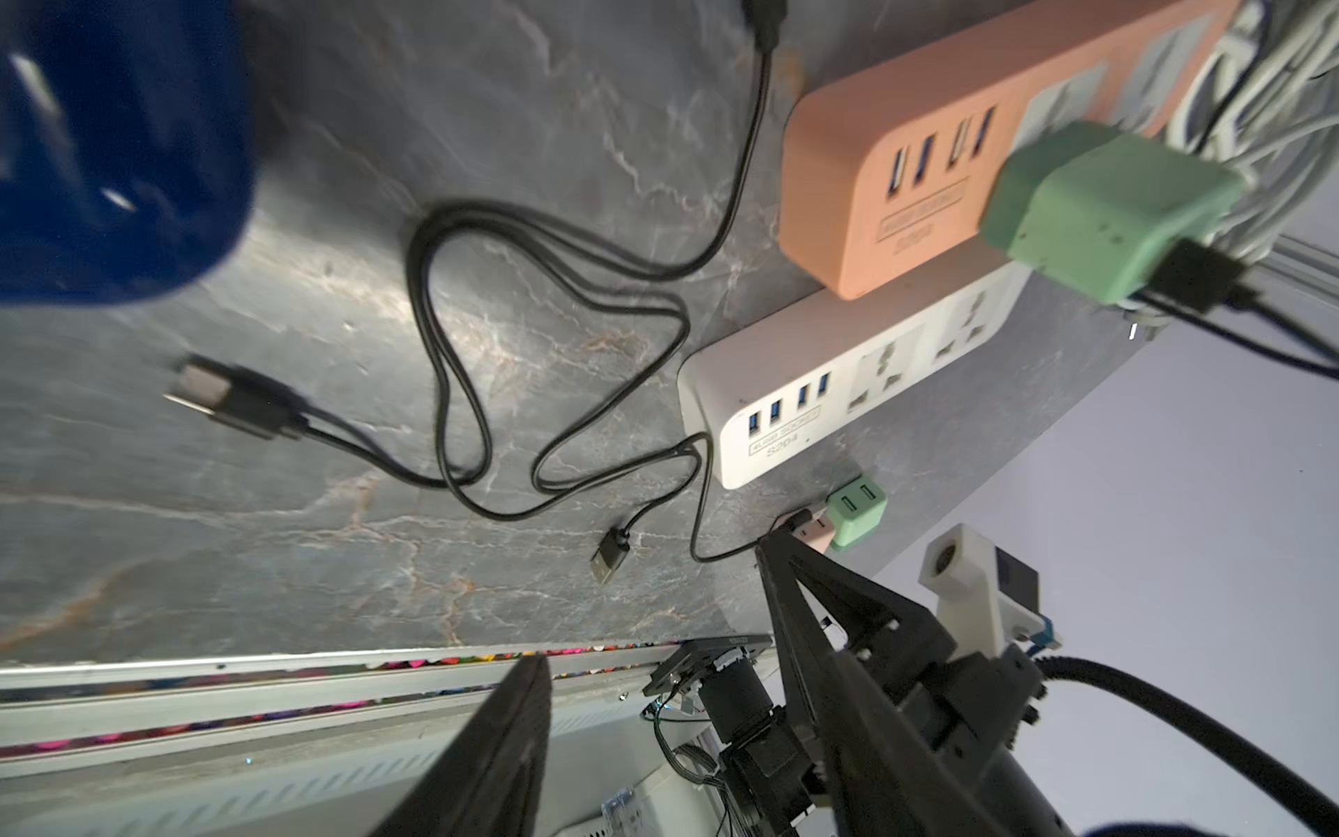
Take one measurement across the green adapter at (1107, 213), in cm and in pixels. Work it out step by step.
Physical size ≈ 4.7 cm
Edge pixels: (1072, 288), (1143, 137)
Size in pixels = √((1143 - 1072)² + (288 - 137)²) = 167 px
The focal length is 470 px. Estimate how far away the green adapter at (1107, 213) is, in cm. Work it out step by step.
Depth = focal length · physical size / size in pixels = 470 · 4.7 / 167 = 13.2 cm
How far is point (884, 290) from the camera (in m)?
0.18
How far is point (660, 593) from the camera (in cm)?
30.8
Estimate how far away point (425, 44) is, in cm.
8.6
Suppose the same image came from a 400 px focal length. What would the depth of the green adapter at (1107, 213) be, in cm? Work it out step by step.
Depth = focal length · physical size / size in pixels = 400 · 4.7 / 167 = 11.3 cm
